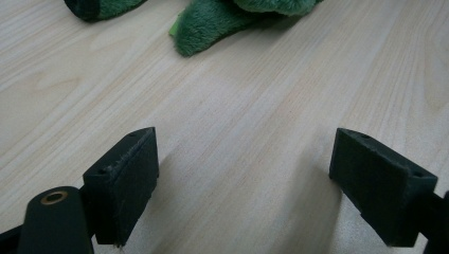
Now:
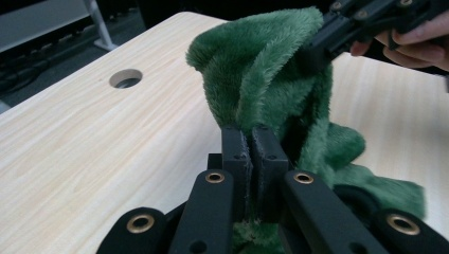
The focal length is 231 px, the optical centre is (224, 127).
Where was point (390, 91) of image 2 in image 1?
out of view
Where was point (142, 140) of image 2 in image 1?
out of view
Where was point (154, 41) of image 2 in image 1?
out of view
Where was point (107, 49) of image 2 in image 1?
out of view
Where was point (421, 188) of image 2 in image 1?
out of view
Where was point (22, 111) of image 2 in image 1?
out of view
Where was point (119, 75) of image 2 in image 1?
out of view
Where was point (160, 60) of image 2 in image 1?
out of view
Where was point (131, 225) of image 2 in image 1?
on the gripper
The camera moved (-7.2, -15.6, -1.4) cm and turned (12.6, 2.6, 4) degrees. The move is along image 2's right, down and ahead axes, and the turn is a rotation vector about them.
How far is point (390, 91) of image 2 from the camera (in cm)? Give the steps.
Match in image 1: out of view, so can't triangulate
Depth ≈ 33.1 cm
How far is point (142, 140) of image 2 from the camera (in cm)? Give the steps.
Match in image 1: out of view, so can't triangulate
Depth ≈ 27.3 cm
